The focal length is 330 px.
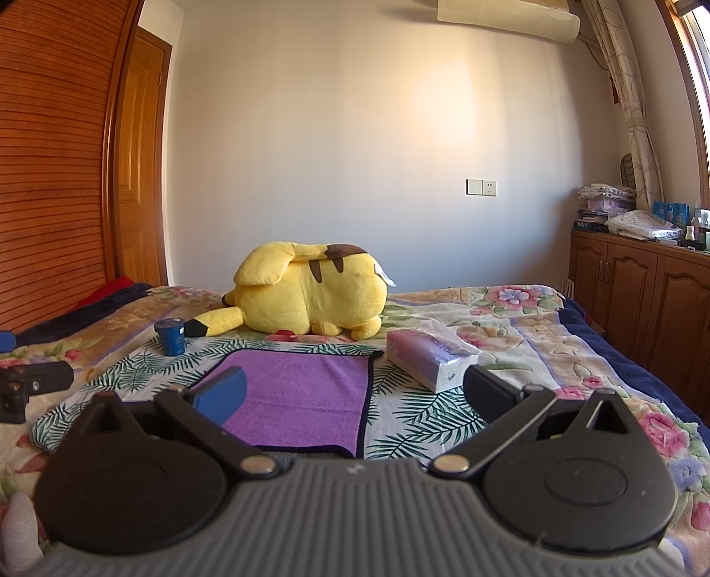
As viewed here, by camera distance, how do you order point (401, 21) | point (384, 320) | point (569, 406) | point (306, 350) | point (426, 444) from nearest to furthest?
1. point (569, 406)
2. point (426, 444)
3. point (306, 350)
4. point (384, 320)
5. point (401, 21)

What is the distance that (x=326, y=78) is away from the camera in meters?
1.538

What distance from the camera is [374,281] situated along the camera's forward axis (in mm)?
752

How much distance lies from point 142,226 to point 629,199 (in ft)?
8.827

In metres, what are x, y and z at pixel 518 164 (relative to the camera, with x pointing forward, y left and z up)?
(1.541, -0.879, 0.685)

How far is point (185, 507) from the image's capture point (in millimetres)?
41

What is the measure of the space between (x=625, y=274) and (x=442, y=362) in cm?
123.5

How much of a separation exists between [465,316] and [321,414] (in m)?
0.577

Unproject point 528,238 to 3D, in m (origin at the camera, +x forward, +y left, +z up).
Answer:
(1.624, -0.951, 0.291)

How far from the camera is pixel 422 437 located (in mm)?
373

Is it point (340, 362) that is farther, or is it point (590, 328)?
point (590, 328)

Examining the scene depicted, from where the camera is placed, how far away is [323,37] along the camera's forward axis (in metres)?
1.471

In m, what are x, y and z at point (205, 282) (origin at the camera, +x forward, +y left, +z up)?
(1.892, 0.934, 0.049)

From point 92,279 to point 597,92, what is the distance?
2.660 m

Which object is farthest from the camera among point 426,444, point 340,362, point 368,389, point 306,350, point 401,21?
point 401,21

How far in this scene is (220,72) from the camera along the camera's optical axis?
1563 millimetres

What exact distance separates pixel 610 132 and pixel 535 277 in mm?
1087

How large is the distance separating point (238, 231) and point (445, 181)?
1.183 metres

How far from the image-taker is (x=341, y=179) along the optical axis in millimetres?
1668

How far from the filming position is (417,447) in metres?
0.354

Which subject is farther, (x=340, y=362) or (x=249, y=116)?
(x=249, y=116)

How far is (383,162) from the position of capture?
1626 mm

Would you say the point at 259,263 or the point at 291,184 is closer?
the point at 259,263
